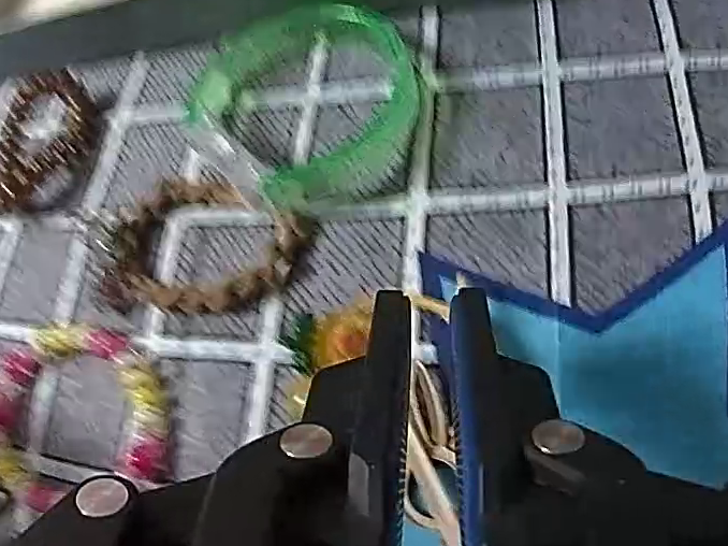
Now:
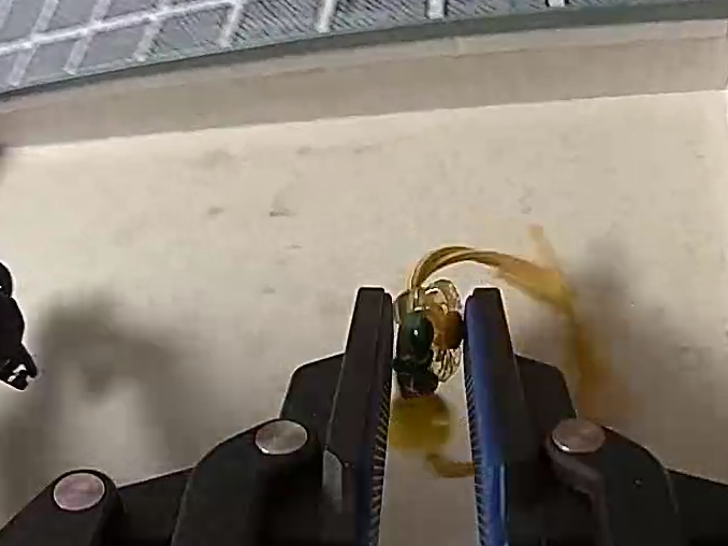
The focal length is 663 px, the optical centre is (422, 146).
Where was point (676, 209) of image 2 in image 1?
out of view
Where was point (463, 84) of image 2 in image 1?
out of view
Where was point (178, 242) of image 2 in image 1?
out of view
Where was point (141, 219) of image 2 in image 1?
out of view
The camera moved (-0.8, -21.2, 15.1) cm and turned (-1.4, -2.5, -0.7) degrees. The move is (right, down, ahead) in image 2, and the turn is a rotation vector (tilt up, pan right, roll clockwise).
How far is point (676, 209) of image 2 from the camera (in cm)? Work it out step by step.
Match in image 1: out of view, so can't triangulate
Depth ≈ 15.4 cm
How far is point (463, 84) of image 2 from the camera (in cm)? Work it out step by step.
Match in image 1: out of view, so can't triangulate
Depth ≈ 17.5 cm
